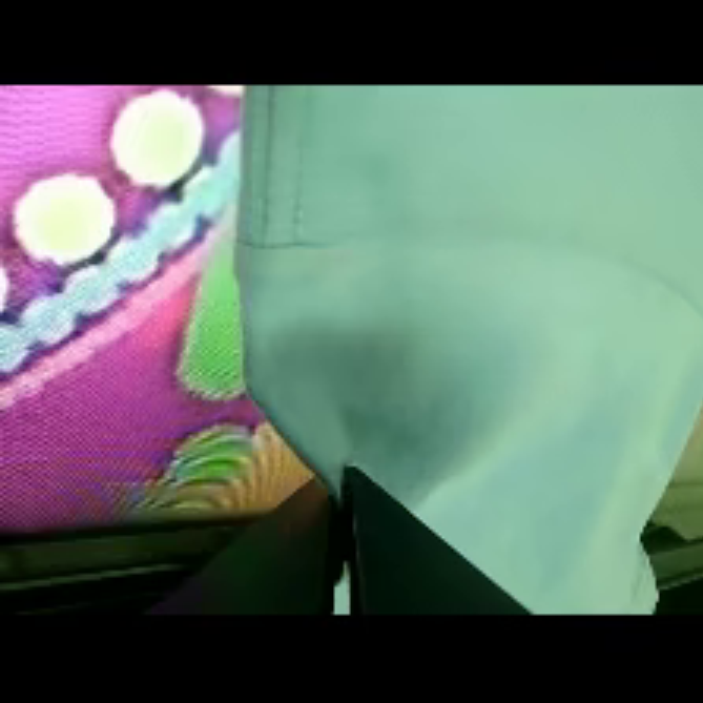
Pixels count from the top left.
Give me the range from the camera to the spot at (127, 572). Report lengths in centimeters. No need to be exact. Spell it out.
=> Eighteen centimetres
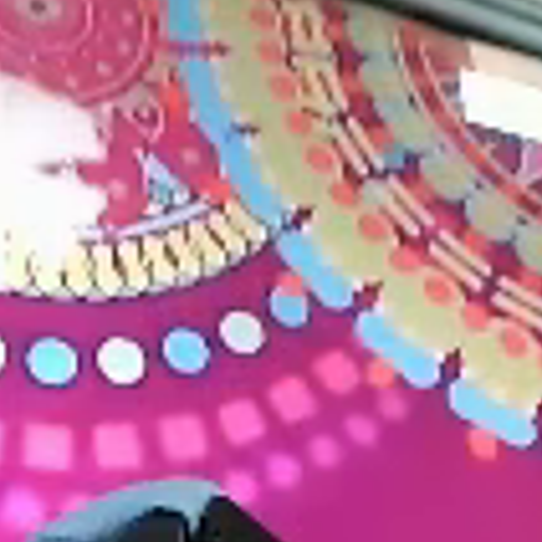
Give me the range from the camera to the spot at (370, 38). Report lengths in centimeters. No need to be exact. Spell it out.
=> Seventy-seven centimetres
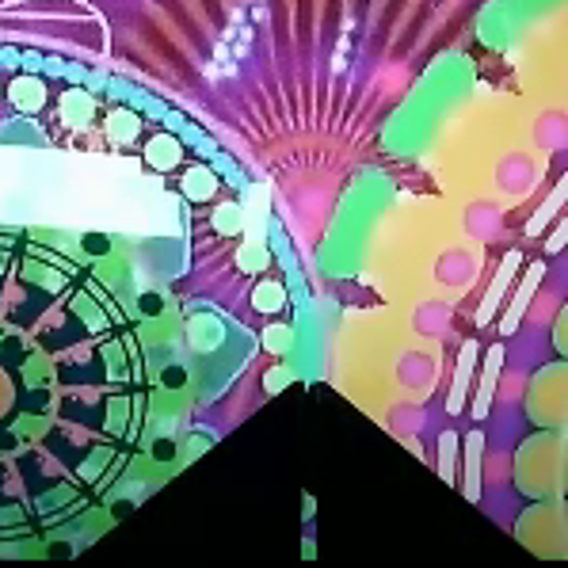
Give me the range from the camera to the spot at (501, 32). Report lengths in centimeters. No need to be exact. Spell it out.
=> Forty centimetres
